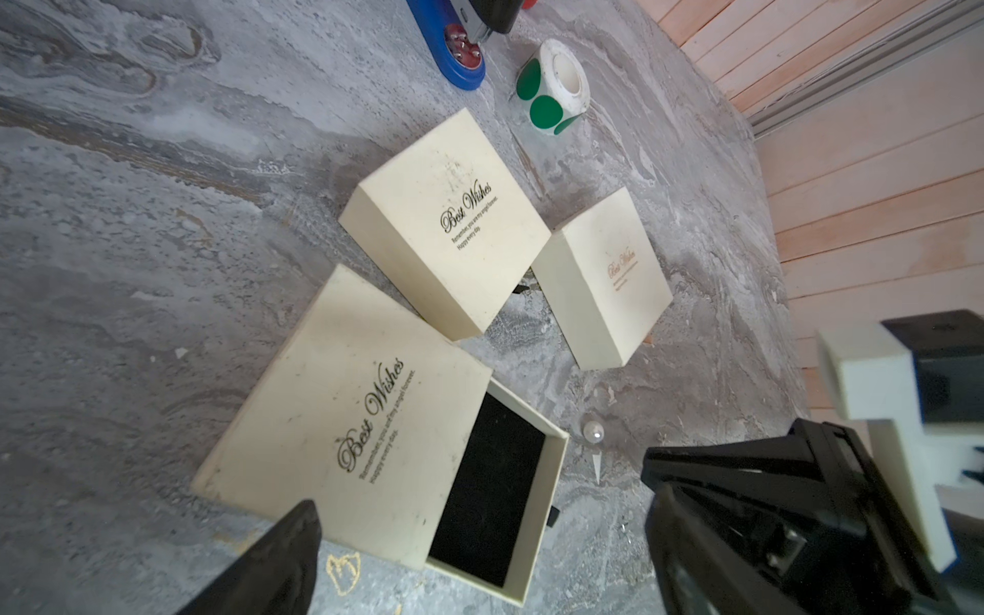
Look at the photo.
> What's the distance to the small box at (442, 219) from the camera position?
15.6 centimetres
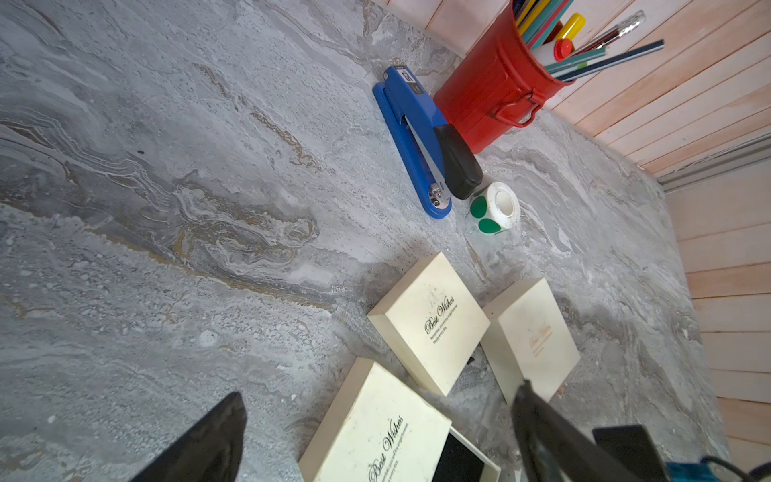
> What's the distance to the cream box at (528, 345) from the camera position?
26.0 centimetres
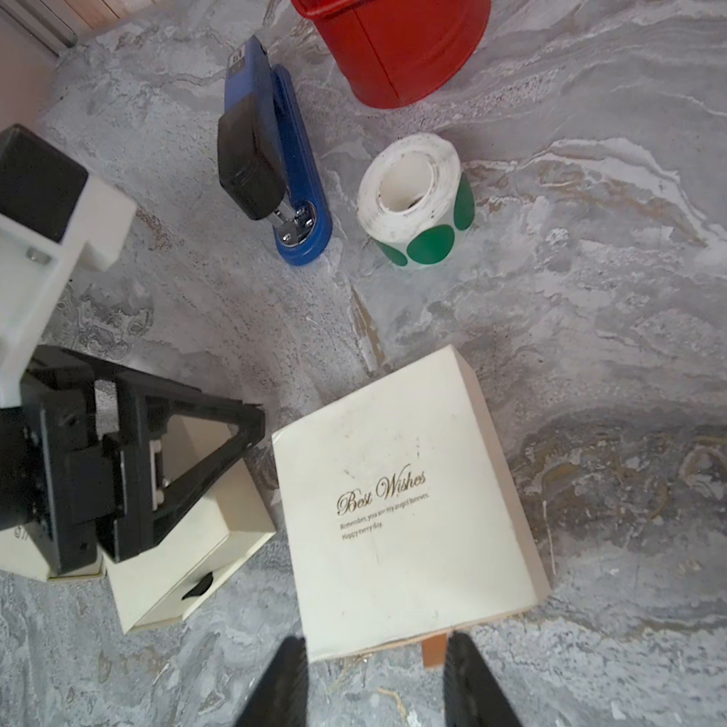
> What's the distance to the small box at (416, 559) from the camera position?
17.0 centimetres
